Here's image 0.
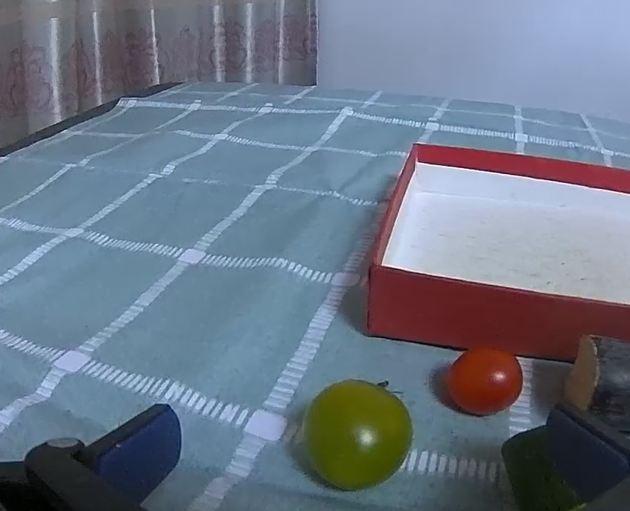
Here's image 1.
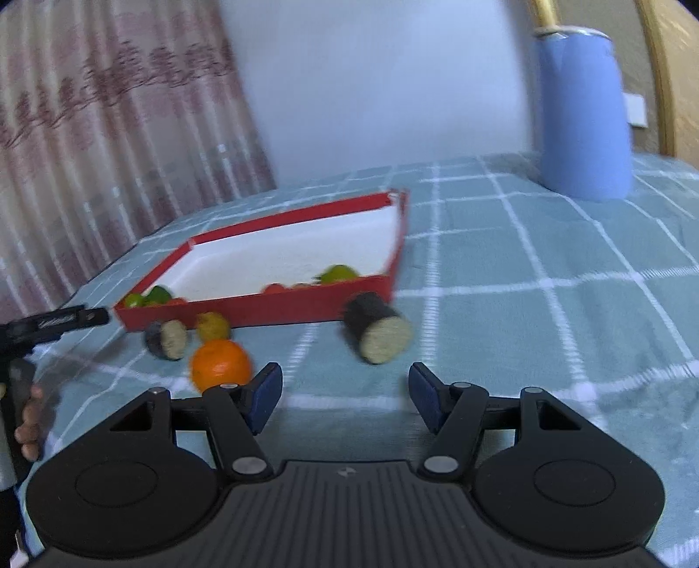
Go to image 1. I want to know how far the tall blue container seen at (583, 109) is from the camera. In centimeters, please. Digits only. 26.9
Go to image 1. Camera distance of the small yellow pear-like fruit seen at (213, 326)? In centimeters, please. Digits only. 24.4
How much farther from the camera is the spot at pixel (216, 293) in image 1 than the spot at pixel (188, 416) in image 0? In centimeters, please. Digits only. 14.3
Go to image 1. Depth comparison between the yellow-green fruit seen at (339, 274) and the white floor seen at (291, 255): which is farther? white floor
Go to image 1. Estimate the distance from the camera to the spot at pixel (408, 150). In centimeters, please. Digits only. 108.3
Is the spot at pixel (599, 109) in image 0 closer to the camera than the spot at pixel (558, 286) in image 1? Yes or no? No
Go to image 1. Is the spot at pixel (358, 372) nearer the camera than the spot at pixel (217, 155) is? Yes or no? Yes
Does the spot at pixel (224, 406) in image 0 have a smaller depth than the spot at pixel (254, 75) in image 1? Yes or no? Yes
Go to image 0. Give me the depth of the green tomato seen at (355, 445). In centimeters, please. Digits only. 15.5
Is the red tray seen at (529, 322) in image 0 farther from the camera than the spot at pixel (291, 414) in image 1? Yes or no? Yes
